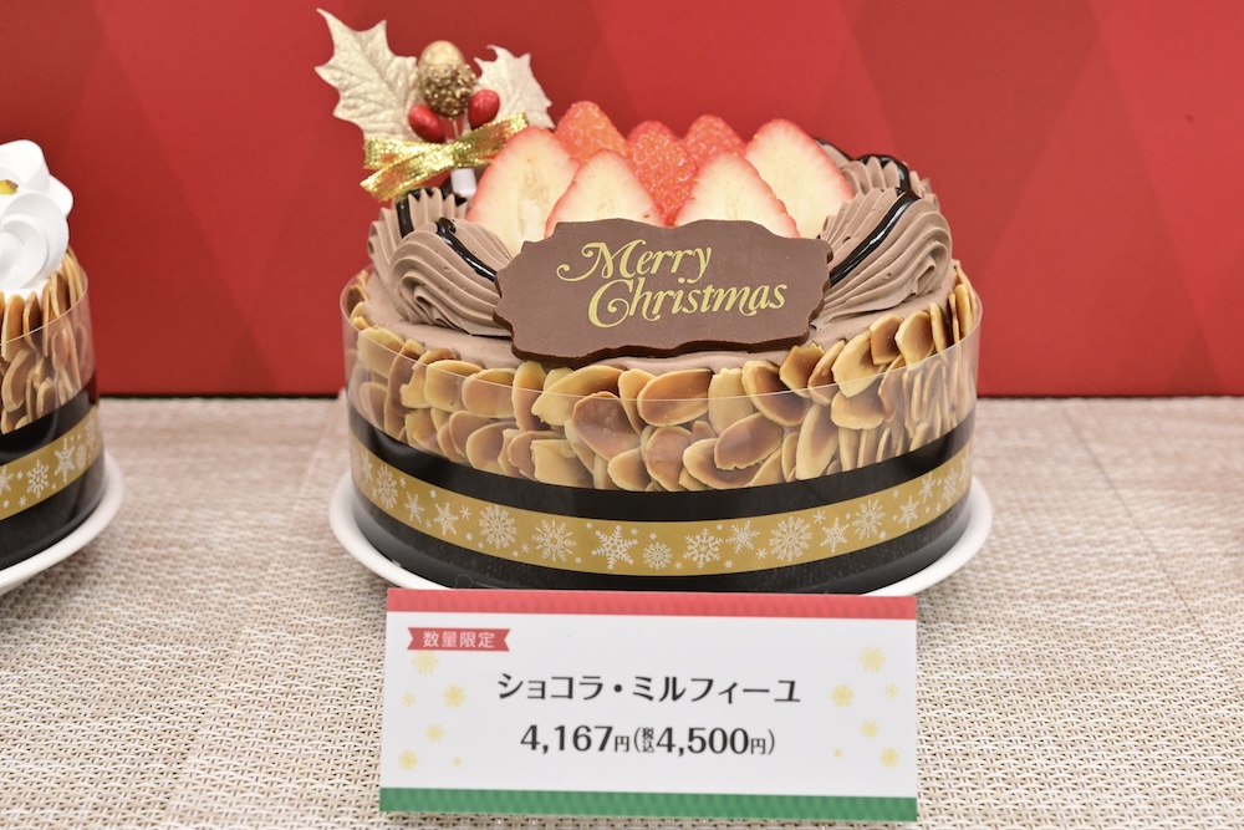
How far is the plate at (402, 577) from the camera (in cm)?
50.9
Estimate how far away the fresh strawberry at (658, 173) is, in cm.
47.7
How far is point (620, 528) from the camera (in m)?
0.487
